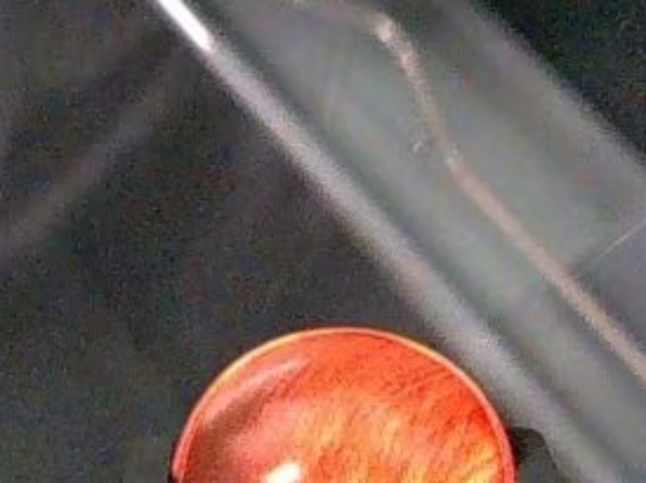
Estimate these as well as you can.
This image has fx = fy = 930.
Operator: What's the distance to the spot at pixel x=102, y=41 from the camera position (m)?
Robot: Maybe 0.26 meters.
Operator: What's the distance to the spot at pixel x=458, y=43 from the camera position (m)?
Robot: Maybe 0.25 meters.
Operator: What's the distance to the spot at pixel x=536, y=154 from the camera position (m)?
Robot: Maybe 0.25 meters.
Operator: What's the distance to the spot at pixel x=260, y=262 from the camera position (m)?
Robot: Maybe 0.24 meters.
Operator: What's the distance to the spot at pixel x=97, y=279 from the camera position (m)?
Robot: Maybe 0.24 meters.
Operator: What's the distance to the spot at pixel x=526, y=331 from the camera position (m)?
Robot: Maybe 0.23 meters.
